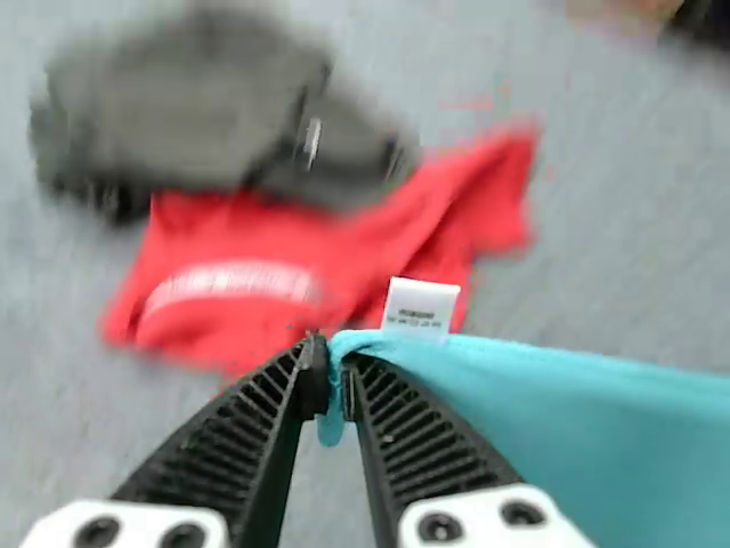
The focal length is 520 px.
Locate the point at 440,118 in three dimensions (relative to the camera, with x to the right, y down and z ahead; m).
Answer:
(0.070, -0.117, 0.405)

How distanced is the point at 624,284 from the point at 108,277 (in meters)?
0.348

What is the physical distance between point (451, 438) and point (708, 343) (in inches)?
13.08

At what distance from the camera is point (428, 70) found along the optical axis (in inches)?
16.66

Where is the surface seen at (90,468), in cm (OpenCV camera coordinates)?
(-14.9, 11.5, 29.8)

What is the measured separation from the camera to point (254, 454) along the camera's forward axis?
0.297 ft

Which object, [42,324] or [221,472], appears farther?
[42,324]

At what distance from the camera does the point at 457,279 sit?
0.341m

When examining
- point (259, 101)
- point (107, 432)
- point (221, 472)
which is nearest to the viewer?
point (221, 472)

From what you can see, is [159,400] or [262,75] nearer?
[159,400]

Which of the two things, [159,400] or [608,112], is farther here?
[608,112]

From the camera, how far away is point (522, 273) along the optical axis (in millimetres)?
358

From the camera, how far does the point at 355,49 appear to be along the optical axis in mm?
429

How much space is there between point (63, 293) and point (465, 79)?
338 mm

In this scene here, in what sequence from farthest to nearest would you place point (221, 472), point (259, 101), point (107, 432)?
1. point (259, 101)
2. point (107, 432)
3. point (221, 472)

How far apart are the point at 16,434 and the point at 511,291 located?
0.319 metres

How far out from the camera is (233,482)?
0.275 ft

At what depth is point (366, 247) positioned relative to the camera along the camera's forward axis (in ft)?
1.128

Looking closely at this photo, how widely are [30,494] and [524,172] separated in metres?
0.371

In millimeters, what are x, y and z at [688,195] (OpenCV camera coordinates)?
(251, -53, 386)

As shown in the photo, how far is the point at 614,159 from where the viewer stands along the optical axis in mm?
396

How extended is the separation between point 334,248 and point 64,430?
0.196 meters

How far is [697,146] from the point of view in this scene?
404 mm
